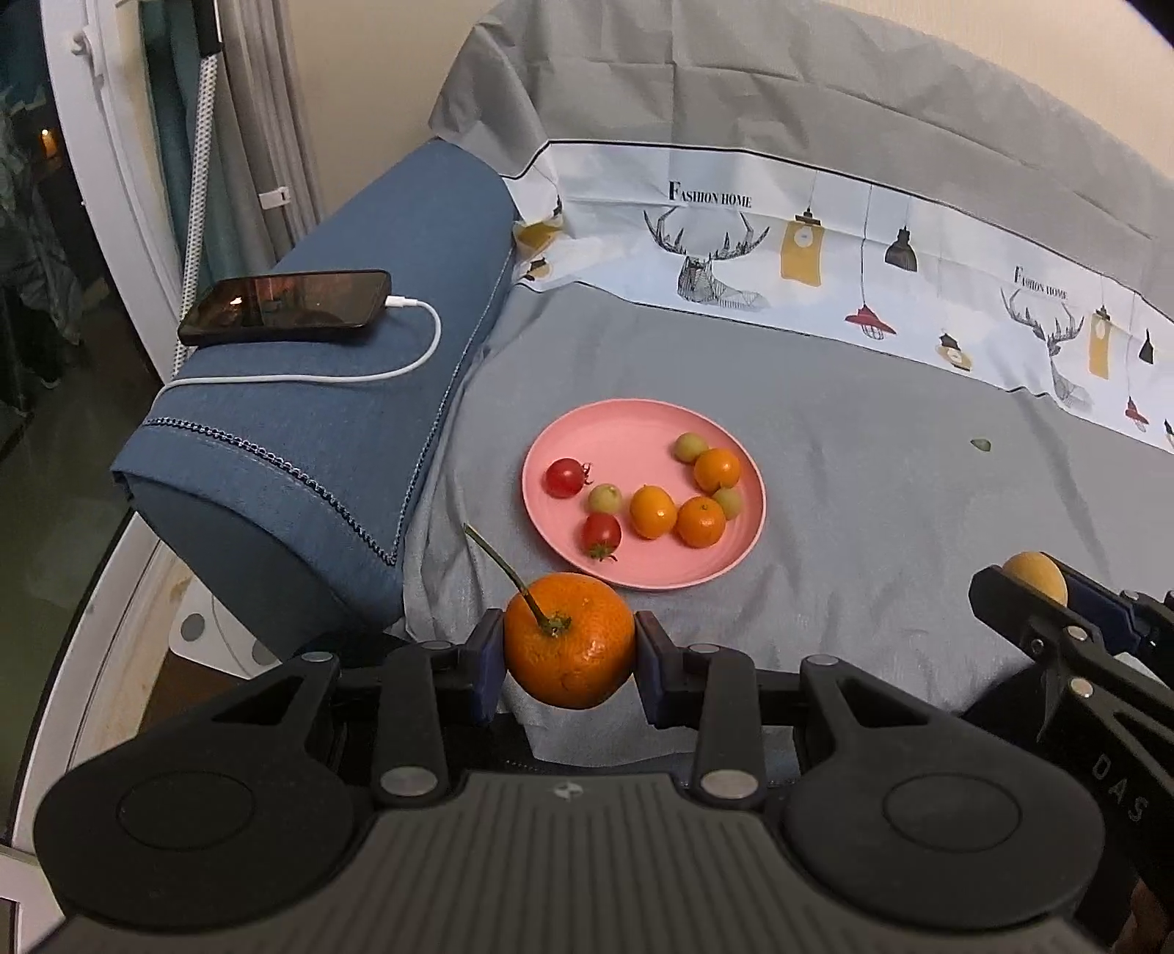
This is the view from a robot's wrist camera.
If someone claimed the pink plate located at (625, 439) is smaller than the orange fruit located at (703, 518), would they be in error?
Yes
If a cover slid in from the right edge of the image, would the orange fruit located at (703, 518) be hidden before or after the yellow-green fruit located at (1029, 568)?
After
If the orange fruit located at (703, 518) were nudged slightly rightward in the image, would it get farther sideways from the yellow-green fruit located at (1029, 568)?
No
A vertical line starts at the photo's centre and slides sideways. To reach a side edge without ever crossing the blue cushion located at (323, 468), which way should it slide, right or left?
Right
